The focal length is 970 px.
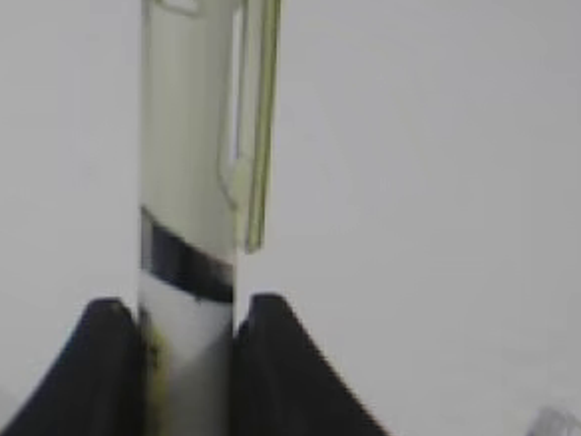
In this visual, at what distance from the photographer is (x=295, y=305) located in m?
0.39

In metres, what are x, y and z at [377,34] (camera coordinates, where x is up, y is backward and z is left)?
(0.113, -0.606, -0.054)

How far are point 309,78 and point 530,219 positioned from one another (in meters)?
0.17

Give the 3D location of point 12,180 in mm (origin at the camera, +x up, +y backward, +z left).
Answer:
(18, -463, 134)

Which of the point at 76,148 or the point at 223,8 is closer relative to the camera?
the point at 223,8

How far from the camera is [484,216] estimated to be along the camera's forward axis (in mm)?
444

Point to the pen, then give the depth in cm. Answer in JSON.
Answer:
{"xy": [195, 182], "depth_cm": 10.5}

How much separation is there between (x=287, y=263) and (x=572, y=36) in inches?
11.18

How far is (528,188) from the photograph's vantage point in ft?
1.52

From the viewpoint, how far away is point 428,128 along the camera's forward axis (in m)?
0.51

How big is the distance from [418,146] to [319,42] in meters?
0.13

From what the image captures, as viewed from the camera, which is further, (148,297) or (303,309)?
(303,309)

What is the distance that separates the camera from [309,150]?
1.608 feet

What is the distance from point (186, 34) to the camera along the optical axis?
101mm

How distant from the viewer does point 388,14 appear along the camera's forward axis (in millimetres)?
632

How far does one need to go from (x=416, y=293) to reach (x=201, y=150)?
303mm

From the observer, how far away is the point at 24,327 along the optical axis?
1.234ft

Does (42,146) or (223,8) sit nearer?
(223,8)
